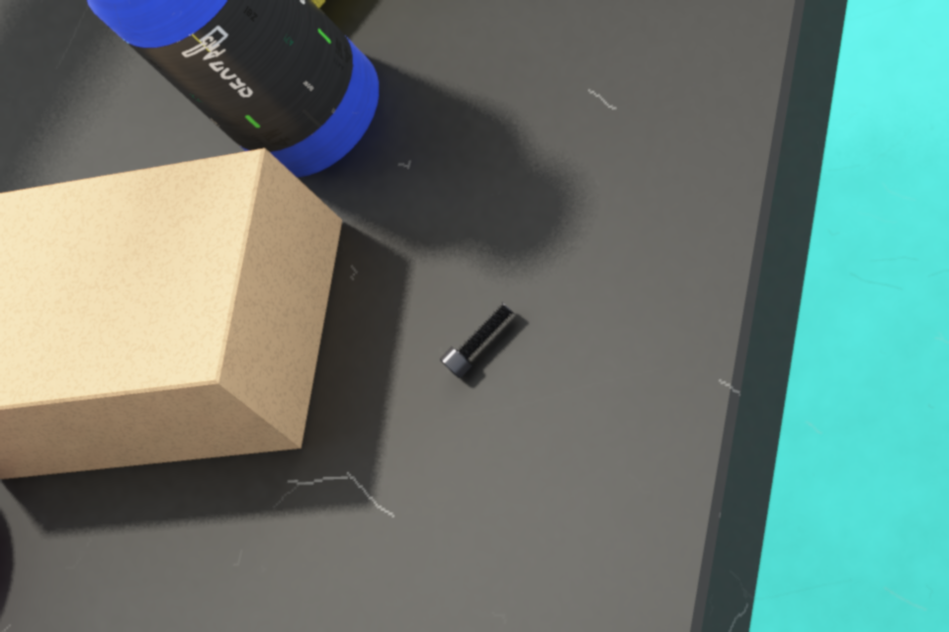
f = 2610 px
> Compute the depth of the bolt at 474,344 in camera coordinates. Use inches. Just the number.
27.7
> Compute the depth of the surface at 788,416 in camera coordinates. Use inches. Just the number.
61.1
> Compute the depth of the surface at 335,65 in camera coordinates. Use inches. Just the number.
29.6
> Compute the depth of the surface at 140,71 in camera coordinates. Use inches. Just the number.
32.6
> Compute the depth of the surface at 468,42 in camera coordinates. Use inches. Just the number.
30.0
